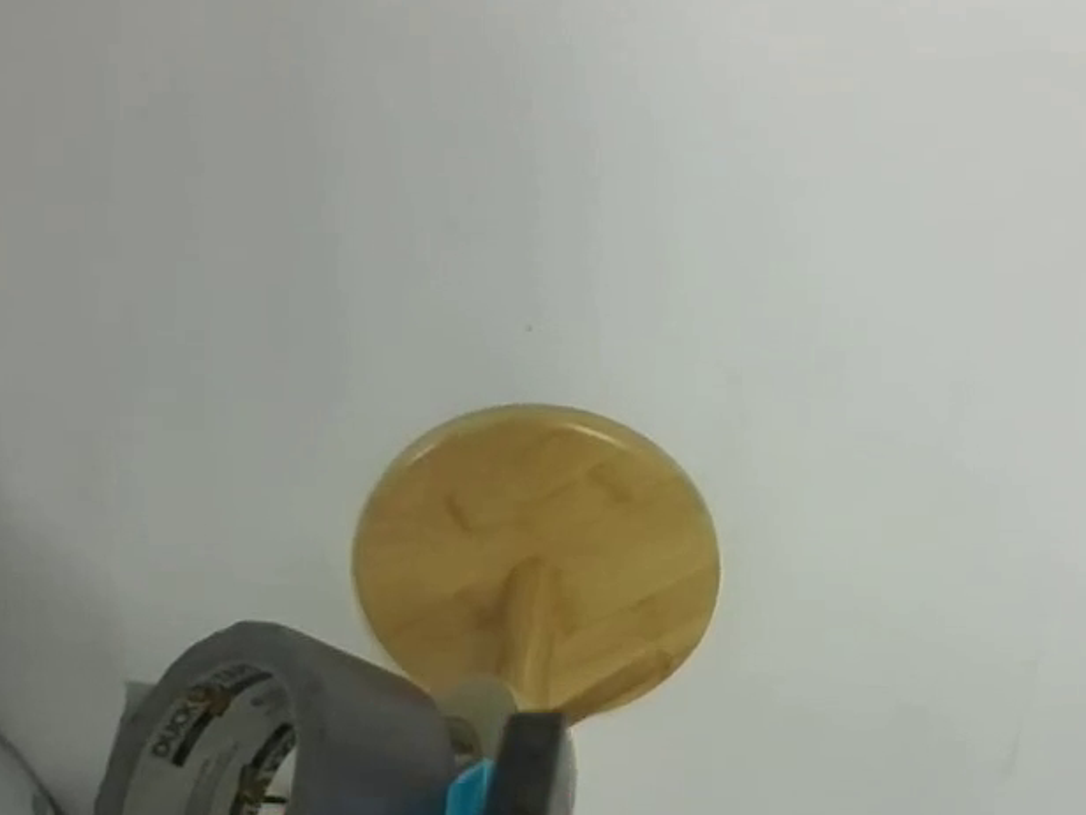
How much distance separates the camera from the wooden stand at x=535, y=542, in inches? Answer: About 22.4 inches
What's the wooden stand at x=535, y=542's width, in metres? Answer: About 0.164 metres
